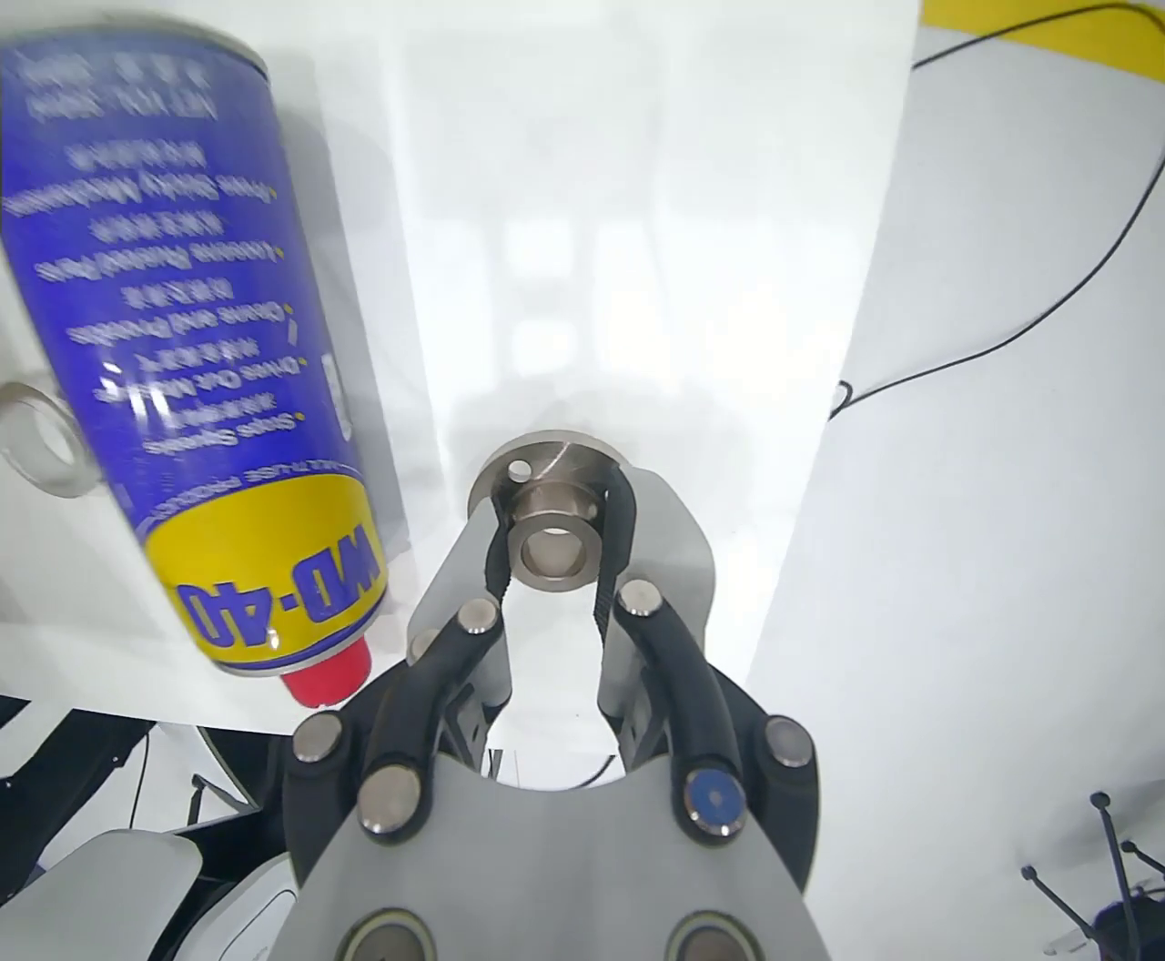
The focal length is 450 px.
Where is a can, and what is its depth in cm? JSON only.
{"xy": [156, 245], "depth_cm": 8.5}
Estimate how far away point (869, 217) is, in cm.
12.8
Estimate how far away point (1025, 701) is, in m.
0.997
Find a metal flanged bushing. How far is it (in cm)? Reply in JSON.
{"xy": [548, 479], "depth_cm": 13.1}
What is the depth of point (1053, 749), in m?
1.080
